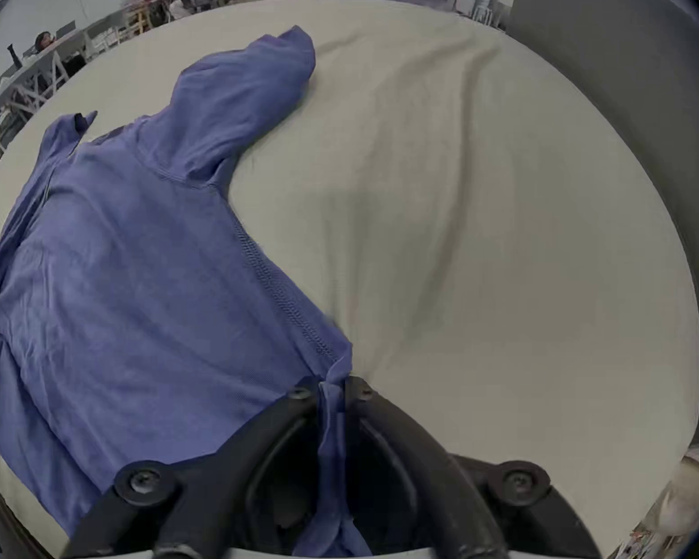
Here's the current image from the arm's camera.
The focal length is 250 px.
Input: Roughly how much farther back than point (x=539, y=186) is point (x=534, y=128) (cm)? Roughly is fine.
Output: My estimate is 4 centimetres.
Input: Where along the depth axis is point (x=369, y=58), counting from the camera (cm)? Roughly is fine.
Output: The depth is 23 centimetres.
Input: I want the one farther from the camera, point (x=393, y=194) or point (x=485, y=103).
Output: That's point (x=485, y=103).
